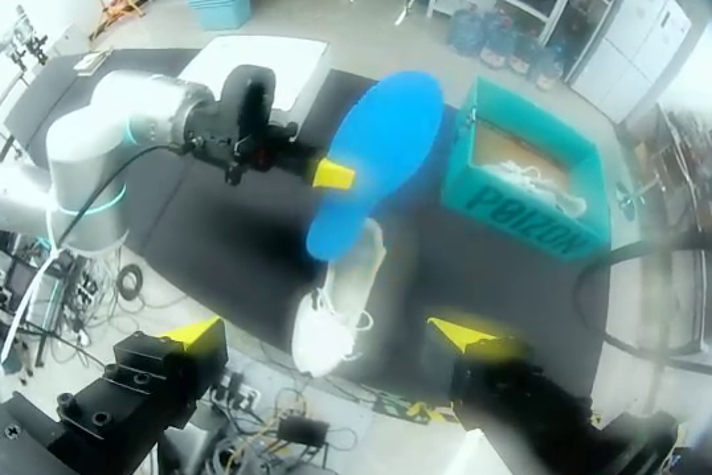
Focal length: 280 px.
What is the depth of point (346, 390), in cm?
104.0
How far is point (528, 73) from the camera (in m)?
1.774
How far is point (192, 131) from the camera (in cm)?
26.8
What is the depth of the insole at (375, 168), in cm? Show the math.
Actual span ≈ 8.3 cm
Edges: (335, 134), (398, 188)
Span in pixels = √((398 - 335)² + (188 - 134)²) = 83 px
Distance = focal length × actual span / span in pixels = 280 × 8.3 / 83 = 28.0 cm
